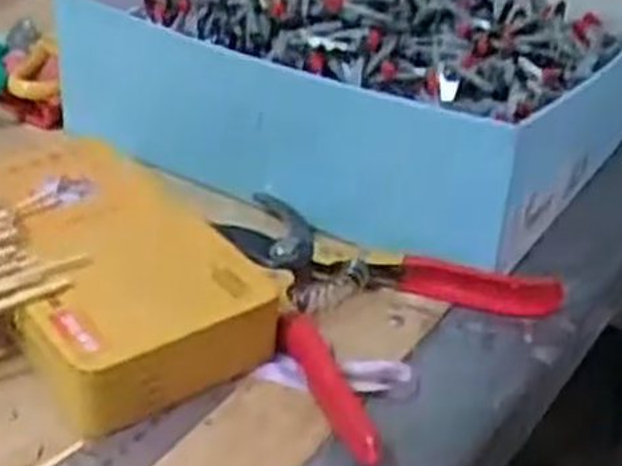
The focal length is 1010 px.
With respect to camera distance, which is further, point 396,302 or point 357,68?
point 357,68

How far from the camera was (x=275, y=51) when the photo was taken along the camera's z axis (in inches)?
26.82

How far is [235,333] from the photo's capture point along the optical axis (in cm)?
45.5

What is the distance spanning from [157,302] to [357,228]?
0.138 metres

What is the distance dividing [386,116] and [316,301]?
99 mm

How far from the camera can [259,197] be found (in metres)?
0.582

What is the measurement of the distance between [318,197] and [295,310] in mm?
82

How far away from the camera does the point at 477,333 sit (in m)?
0.508

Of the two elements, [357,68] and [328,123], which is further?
[357,68]

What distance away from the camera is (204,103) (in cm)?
54.6

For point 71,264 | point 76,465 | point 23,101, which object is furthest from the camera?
point 23,101

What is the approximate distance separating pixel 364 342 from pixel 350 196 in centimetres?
8.2

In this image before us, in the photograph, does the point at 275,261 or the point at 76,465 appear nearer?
the point at 76,465

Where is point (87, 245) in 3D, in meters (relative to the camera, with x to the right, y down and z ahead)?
(-0.108, 0.006, 0.482)

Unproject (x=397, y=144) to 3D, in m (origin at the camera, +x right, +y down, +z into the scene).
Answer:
(0.043, -0.044, 0.504)

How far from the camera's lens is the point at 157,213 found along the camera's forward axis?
0.525 metres

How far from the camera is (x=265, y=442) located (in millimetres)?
438

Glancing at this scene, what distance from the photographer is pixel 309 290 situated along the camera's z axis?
51.2 centimetres

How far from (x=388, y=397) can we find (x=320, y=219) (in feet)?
0.416

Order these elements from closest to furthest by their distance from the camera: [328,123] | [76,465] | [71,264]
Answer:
[76,465] → [71,264] → [328,123]

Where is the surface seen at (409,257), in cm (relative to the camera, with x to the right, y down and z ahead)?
(5.0, 1.3, 52.1)

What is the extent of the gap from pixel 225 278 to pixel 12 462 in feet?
0.406

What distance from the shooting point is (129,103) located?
1.834ft
